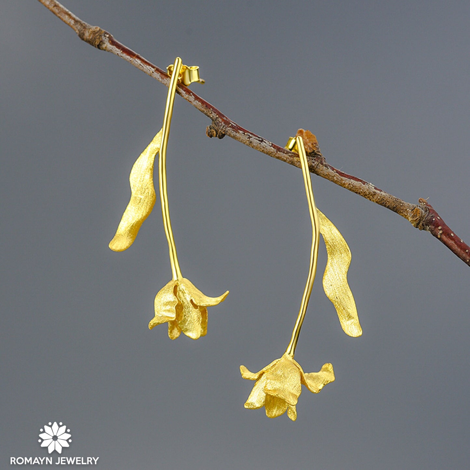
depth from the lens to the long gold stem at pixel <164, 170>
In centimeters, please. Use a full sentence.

The estimated depth of the long gold stem at pixel <164, 170> from the camera is 16.5 cm.

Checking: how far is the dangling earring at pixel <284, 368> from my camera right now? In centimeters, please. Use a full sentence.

The dangling earring at pixel <284, 368> is at a depth of 16.0 cm.

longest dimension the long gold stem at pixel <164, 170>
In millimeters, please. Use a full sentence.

Judging from the image, the long gold stem at pixel <164, 170> is about 43 mm long.

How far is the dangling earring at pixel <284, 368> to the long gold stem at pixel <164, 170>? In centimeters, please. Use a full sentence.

The long gold stem at pixel <164, 170> lies at a distance from the dangling earring at pixel <284, 368> of about 4.5 cm.

